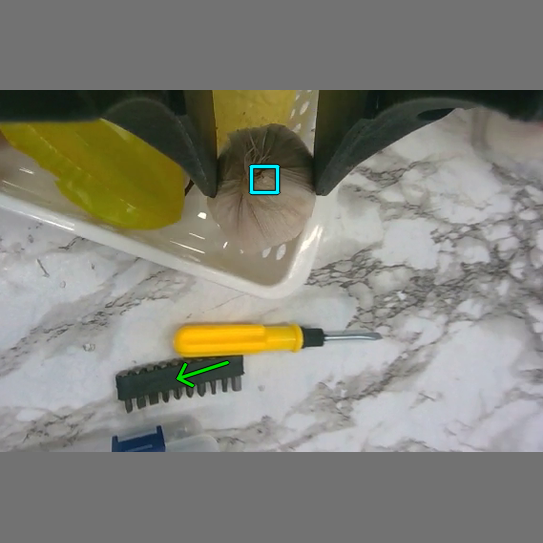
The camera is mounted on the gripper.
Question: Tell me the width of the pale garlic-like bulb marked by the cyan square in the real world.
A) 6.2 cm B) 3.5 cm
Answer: B)

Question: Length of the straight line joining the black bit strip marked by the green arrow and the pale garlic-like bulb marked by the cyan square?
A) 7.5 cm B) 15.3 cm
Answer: B)

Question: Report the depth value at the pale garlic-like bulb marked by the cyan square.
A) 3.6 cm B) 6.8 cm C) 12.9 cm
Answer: C)

